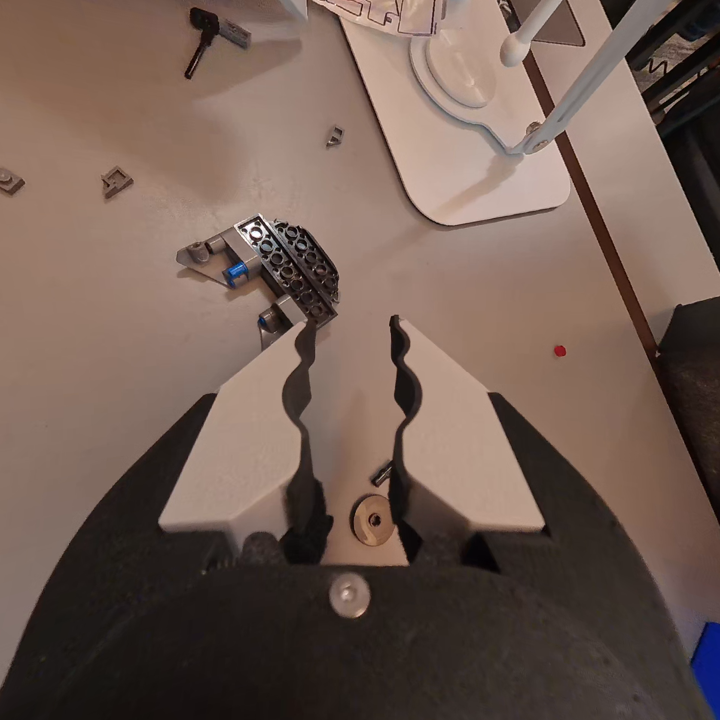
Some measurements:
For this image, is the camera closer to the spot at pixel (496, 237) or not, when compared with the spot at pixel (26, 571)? no
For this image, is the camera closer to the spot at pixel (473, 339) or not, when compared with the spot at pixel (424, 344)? no
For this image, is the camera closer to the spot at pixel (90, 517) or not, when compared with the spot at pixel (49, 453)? yes
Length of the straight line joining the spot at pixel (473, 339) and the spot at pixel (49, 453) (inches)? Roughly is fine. Roughly 9 inches in a straight line.
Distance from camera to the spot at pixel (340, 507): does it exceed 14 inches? no
